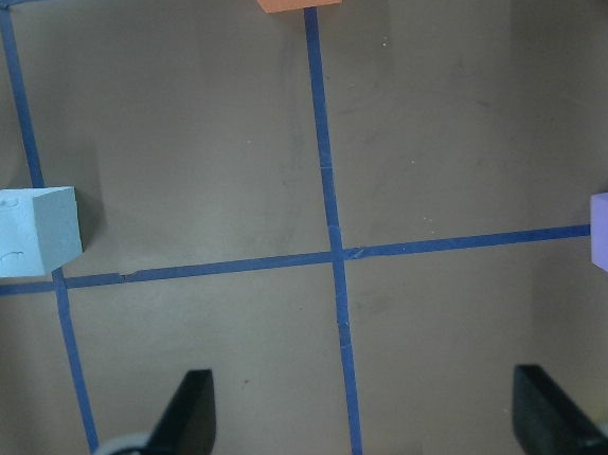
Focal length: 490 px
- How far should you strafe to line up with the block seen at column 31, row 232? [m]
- 0.229 metres left
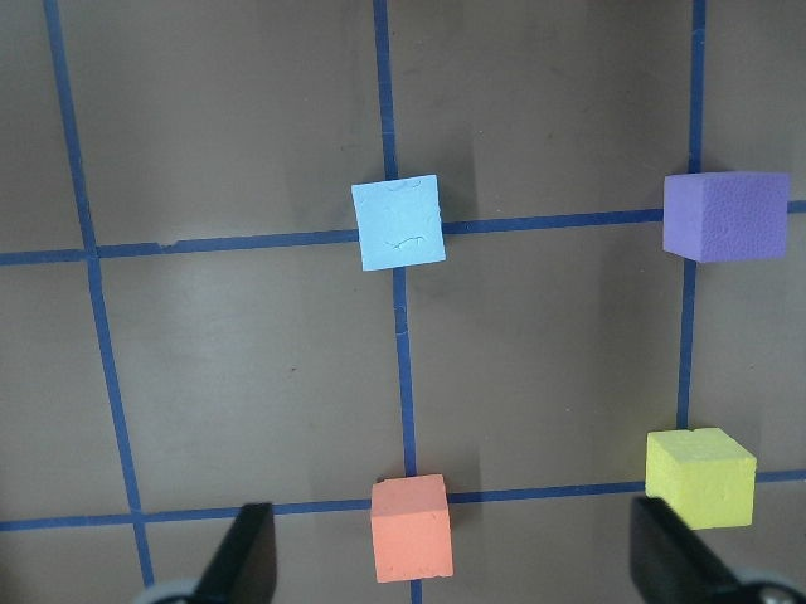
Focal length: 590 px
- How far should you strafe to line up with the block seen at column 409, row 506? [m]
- 0.011 metres left
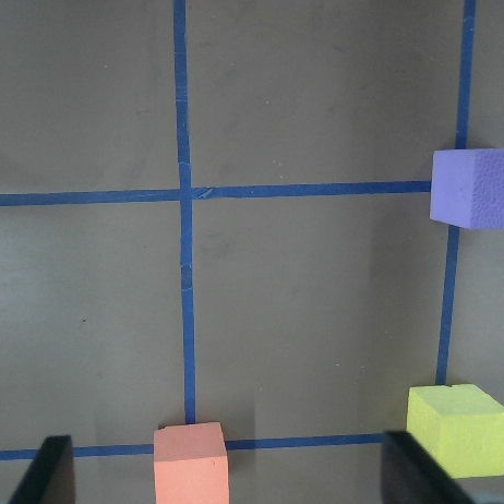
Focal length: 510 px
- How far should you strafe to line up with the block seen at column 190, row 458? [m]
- 0.011 metres left
